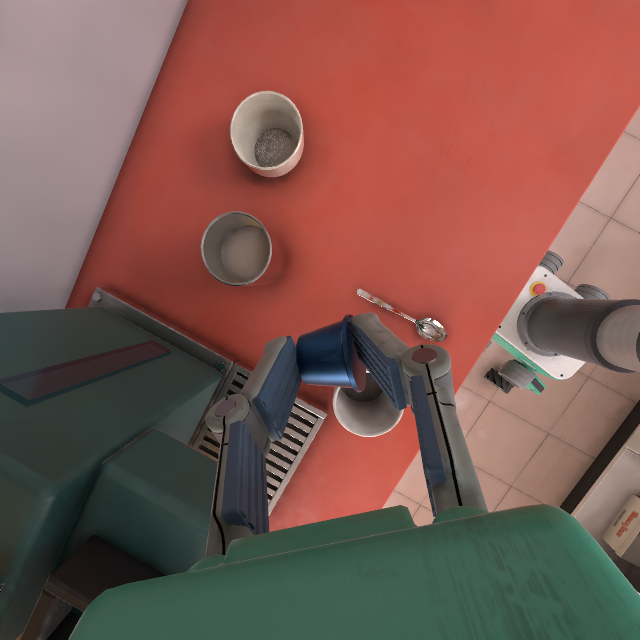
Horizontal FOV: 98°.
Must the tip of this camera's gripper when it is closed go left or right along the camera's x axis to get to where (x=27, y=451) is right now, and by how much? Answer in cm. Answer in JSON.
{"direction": "left", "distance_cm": 19.0}

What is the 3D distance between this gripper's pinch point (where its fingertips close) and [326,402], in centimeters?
30.5

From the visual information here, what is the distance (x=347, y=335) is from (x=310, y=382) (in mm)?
31

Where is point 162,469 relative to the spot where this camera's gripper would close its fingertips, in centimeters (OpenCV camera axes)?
(-12.4, 9.8, 8.5)

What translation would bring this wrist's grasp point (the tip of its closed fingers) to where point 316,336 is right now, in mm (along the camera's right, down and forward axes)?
(-5, -9, 5)

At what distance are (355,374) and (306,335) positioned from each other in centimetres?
3.1

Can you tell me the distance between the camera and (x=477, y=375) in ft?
4.116

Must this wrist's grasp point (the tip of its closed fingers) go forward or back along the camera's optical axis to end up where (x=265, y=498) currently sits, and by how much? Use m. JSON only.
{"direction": "back", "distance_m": 0.044}

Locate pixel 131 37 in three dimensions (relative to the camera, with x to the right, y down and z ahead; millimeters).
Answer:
(-230, -344, 334)

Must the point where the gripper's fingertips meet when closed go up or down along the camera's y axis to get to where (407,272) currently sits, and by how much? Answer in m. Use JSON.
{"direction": "up", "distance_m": 0.083}

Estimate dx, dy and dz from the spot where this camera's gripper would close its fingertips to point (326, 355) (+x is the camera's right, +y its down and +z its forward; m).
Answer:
(0.000, -0.001, -0.003)

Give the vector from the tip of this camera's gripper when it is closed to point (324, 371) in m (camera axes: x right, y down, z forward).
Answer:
(-0.001, 0.007, -0.001)

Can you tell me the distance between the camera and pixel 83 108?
1.067 ft

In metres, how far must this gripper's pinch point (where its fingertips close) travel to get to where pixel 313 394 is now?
0.302

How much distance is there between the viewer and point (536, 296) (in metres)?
0.819

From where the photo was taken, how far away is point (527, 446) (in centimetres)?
127.0

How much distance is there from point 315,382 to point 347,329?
0.031 metres

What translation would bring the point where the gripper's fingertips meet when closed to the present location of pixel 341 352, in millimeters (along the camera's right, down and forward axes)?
(6, -3, -6)

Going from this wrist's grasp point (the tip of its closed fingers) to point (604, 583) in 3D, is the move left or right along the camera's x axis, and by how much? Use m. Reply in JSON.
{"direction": "right", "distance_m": 0.026}

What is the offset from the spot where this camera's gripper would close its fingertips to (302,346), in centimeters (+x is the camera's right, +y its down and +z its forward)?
(-1.1, -0.4, 0.5)
